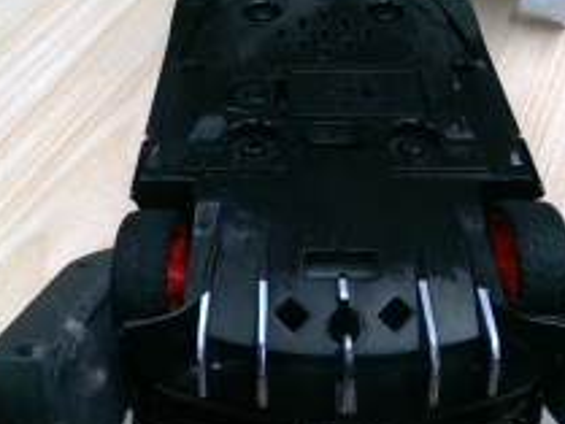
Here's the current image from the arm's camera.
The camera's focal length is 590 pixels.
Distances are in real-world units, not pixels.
Checking: how far is the spot at pixel x=123, y=125 from the spot at pixel x=514, y=282? No need to be exact. Roughly 12 cm
Between the spot at pixel x=123, y=125 and the spot at pixel x=306, y=193, which is nearer the lens? The spot at pixel x=306, y=193
Tell me how much more distant the spot at pixel x=50, y=252 is than the spot at pixel x=450, y=411. No need to be exact. Roughly 7 cm
am i right that the spot at pixel x=444, y=1 is further from camera than the spot at pixel x=474, y=341 Yes
From this vantage point, how far off is the spot at pixel x=514, y=282? No need to be exact. Roughly 8 cm
Distance, the spot at pixel x=450, y=411 to the spot at pixel x=50, y=252? No need to be exact. Roughly 11 cm
The spot at pixel x=306, y=193 from the spot at pixel x=444, y=1, distance? No need to be exact. Roughly 6 cm
